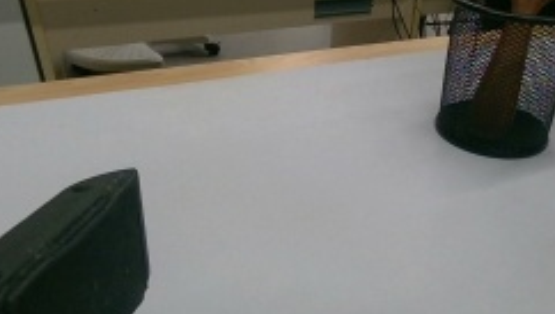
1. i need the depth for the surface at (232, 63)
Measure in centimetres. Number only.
53
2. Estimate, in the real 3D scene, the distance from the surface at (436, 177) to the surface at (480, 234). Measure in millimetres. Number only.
58
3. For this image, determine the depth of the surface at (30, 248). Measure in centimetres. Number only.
7
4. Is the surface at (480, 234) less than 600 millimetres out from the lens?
yes
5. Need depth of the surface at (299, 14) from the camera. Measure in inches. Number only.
62
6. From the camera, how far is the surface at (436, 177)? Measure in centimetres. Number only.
31
